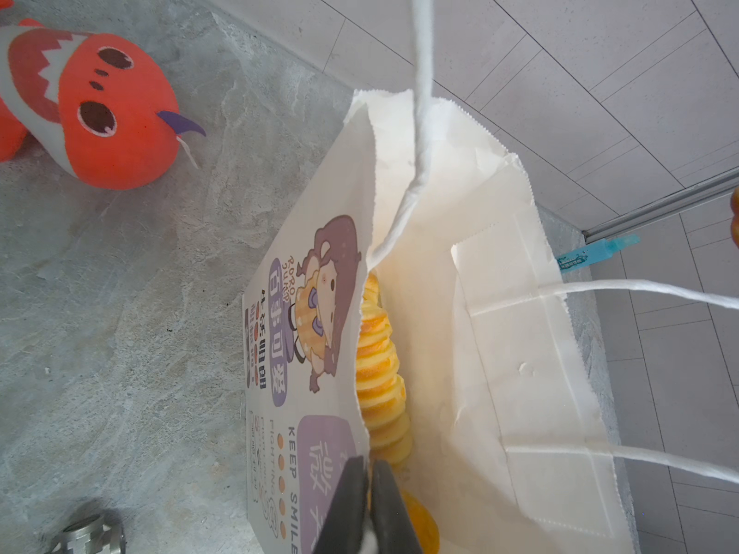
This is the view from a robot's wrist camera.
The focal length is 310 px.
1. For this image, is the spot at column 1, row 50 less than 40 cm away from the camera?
Yes
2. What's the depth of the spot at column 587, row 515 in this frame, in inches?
5.6 in
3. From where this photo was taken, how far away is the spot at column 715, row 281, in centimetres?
66.7 cm
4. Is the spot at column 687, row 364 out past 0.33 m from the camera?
Yes
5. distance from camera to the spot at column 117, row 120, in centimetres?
24.8 cm
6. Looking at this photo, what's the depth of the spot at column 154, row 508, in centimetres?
25.1 cm
